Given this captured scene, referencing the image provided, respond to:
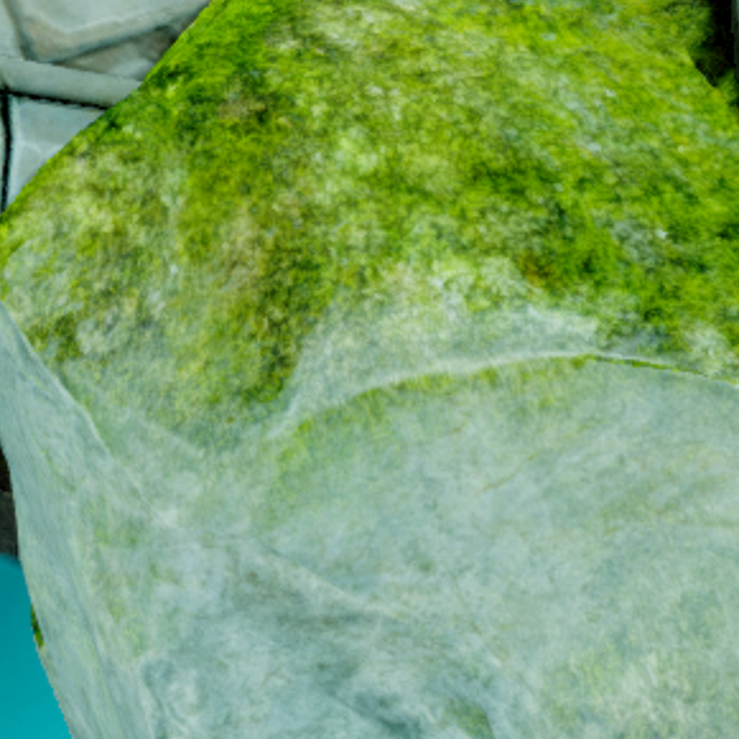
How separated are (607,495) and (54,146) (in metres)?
1.51

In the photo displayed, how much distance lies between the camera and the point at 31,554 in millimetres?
2768

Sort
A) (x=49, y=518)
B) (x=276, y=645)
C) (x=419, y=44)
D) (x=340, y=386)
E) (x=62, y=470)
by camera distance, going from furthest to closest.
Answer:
(x=49, y=518) > (x=419, y=44) > (x=62, y=470) > (x=276, y=645) > (x=340, y=386)

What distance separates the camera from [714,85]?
6.54 ft

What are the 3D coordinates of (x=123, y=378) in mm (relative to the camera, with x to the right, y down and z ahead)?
(-489, 14, 1578)

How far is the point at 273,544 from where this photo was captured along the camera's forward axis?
4.94 ft

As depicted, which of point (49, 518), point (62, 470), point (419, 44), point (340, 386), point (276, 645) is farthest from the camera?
point (49, 518)

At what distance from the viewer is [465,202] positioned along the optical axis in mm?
1639

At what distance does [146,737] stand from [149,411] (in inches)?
26.0

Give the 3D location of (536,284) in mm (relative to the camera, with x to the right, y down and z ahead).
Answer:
(308, -166, 1555)

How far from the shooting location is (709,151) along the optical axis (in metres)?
1.82

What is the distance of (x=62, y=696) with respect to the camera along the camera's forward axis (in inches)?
128

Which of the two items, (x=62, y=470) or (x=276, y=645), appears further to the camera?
(x=62, y=470)

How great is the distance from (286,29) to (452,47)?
40 cm

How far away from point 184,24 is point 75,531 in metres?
1.41

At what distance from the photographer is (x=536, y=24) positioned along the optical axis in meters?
2.00

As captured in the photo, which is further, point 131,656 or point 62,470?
point 62,470

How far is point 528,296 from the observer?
1.54 metres

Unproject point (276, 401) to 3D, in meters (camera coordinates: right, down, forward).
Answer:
(-0.18, 0.05, 1.51)

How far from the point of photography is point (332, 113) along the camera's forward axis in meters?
1.74

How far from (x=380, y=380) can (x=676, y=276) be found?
1.99 ft

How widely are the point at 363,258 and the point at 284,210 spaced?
20 cm
